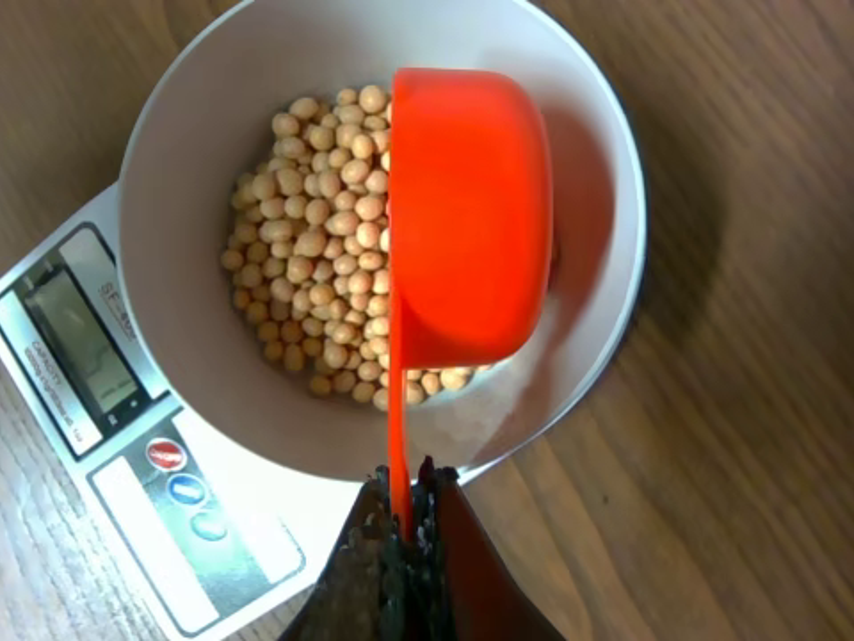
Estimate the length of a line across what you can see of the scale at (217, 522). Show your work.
True span ≈ 15.4 cm
Opposite edges: (19, 260), (290, 595)
Apparent span = √((290 - 19)² + (595 - 260)²) = 431 px
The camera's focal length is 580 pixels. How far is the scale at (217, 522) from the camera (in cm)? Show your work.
Depth = focal length × true span / apparent span = 580 × 15.4 / 431 = 20.7 cm
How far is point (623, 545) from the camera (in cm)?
19.9
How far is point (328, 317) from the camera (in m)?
0.162
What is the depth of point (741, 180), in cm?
20.0
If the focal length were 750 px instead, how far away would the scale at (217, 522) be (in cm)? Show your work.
Depth = focal length × true span / apparent span = 750 × 15.4 / 431 = 26.8 cm
